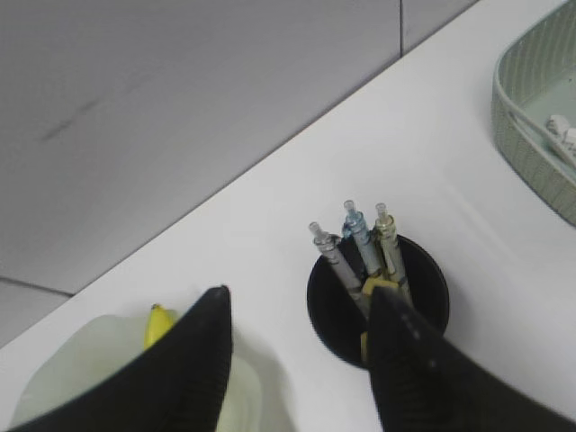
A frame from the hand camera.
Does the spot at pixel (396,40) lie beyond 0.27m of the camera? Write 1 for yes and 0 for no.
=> 1
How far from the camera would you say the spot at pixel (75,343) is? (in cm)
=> about 34.0cm
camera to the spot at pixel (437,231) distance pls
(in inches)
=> about 13.9in
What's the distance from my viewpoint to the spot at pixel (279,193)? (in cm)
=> about 39.8cm
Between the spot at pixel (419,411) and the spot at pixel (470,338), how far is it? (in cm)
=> about 27.4cm
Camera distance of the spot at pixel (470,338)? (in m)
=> about 0.321m
